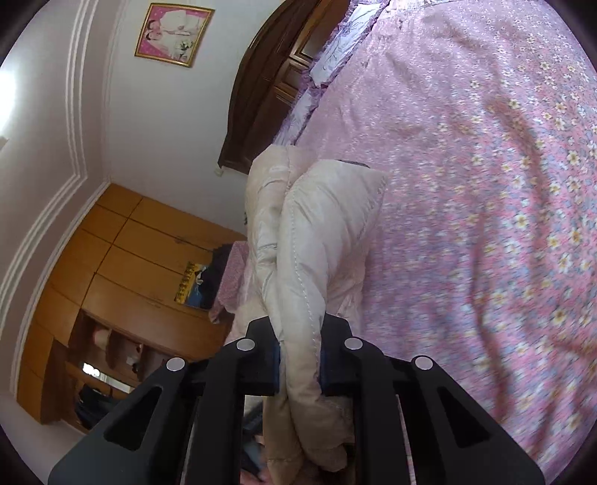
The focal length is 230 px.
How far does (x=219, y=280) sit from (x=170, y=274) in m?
0.701

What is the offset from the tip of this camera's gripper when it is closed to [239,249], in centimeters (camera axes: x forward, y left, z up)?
(185.0, 49.5, -1.3)

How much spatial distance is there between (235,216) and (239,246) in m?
0.701

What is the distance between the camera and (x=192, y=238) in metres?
2.434

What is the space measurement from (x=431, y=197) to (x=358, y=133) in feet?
1.020

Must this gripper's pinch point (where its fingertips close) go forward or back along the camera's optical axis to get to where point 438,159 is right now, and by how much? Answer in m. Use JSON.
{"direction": "forward", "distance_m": 0.067}

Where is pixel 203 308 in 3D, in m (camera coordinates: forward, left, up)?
(1.951, 0.859, -0.593)

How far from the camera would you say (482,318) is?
0.335 ft

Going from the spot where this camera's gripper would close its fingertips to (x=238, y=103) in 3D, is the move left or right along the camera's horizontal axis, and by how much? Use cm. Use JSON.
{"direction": "left", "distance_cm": 45.9}

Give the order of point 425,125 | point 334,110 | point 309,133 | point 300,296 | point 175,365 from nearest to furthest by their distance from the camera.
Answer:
1. point 175,365
2. point 300,296
3. point 425,125
4. point 334,110
5. point 309,133

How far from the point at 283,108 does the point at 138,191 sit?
6.807ft

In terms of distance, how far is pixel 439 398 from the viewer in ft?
0.149

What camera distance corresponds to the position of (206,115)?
5.474 feet

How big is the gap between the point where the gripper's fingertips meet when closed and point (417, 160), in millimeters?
218

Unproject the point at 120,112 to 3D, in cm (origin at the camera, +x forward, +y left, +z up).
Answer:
(153.5, 179.0, 133.6)

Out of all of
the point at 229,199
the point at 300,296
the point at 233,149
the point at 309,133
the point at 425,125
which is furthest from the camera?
the point at 229,199

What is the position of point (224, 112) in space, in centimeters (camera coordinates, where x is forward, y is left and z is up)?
(165.2, 61.0, 111.7)

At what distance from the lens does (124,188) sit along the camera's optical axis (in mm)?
2280

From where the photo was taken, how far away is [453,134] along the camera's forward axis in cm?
18.1

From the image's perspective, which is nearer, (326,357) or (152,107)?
(326,357)

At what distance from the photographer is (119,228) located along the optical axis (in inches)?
79.62

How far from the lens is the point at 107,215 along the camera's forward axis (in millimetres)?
2004

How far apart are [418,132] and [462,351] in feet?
0.850

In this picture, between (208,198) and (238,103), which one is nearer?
(238,103)

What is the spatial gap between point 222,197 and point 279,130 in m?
1.112

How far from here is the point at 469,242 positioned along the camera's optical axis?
0.441ft

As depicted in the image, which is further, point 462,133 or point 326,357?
point 462,133
